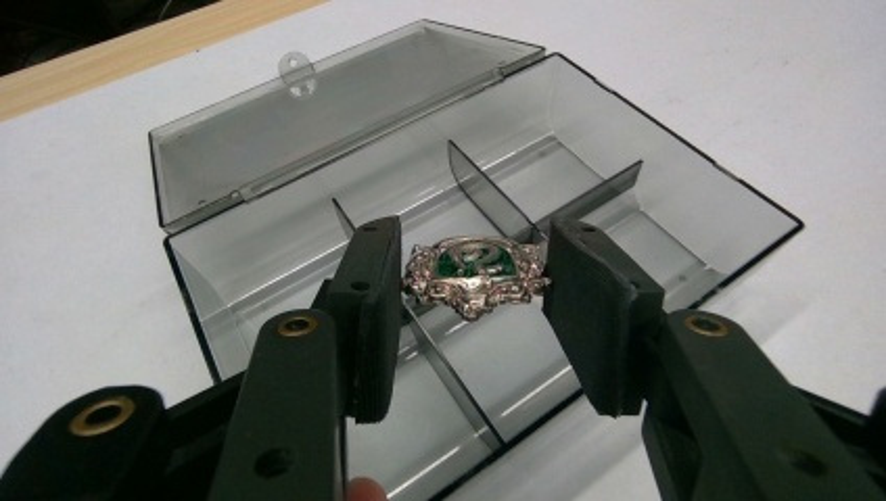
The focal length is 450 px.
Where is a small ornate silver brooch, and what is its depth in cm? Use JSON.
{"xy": [471, 274], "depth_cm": 9.2}
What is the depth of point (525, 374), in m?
0.167
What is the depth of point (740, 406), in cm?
5.3
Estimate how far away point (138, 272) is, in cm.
20.5
